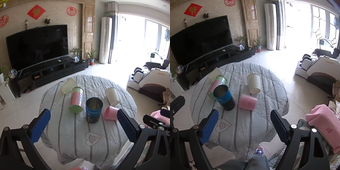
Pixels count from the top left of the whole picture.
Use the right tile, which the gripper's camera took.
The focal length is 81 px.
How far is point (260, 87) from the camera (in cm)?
43.0
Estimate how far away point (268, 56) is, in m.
2.122
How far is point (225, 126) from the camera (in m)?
0.310
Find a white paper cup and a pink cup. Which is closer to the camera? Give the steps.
White paper cup: pixel (254, 83), depth ~ 38.2 cm
Pink cup: pixel (248, 102), depth ~ 32.0 cm
Comparison: 32.0 < 38.2
Closer: pink cup
